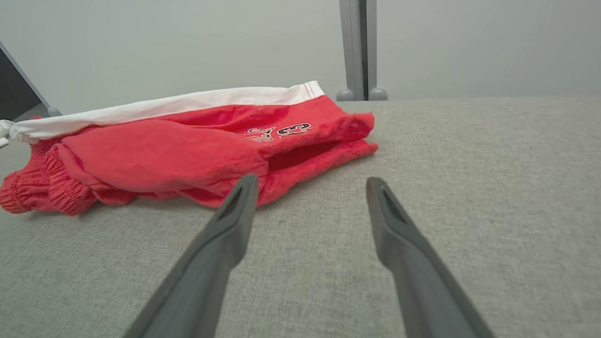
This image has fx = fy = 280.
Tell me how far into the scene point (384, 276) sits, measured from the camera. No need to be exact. 14 cm
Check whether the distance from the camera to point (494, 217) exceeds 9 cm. yes
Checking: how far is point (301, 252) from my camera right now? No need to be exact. 16 cm
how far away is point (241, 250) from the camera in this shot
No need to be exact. 9 cm
